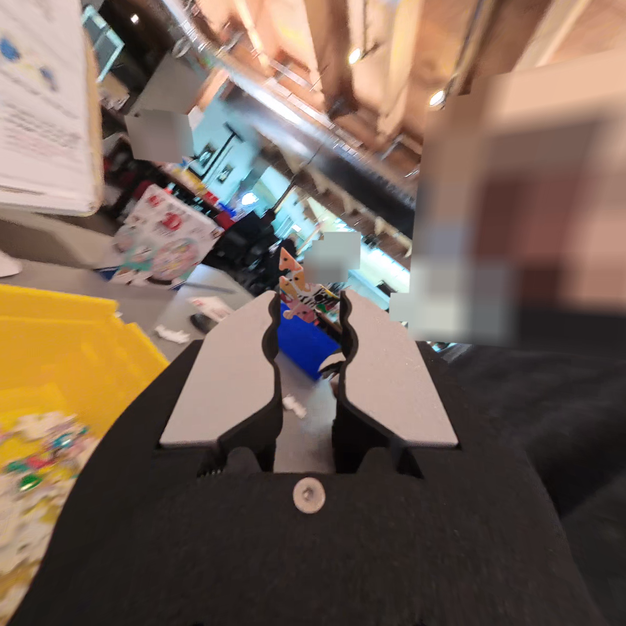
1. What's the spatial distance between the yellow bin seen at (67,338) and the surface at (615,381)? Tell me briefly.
58.5 cm
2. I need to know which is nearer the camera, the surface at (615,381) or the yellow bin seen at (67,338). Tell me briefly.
The yellow bin seen at (67,338).
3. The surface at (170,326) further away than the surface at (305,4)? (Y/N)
N
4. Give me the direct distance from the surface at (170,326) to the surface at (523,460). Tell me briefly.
About 55.5 cm.
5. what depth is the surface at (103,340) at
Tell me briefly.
It's roughly 26.4 cm from the lens.
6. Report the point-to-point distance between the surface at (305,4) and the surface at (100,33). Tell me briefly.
I'd say 273.3 cm.
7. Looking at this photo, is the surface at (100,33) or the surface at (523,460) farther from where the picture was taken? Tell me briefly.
The surface at (100,33) is more distant.
